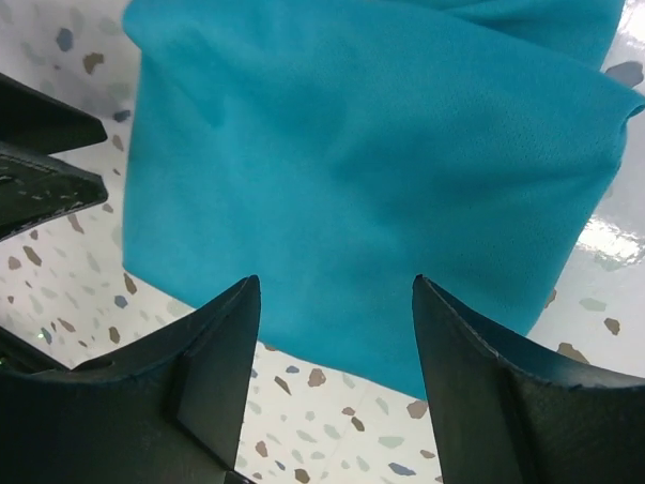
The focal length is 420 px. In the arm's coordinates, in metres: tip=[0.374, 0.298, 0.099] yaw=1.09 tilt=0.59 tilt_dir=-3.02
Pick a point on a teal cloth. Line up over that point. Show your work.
Teal cloth: pixel (336, 147)
Going straight down, the gripper lands at: (372, 236)
Gap right in the image ≈ -0.018 m
Gap up in the image ≈ 0.038 m
Image right, in the arm's axes = (cos(yaw), sin(yaw)) = (cos(1.09), sin(1.09)) = (0.462, 0.887)
Image up, in the arm's axes = (-sin(yaw), cos(yaw)) = (-0.887, 0.462)
Move = gap right × image right + gap up × image up = -0.018 × (0.462, 0.887) + 0.038 × (-0.887, 0.462) = (-0.042, 0.002) m
Target = tip + move = (0.374, 0.298) + (-0.042, 0.002) = (0.332, 0.300) m
Distance to move = √((-0.042)² + 0.002²) = 0.042 m
Lined up before the move (within 0.02 m)? 0.042 ≥ 0.02, so no
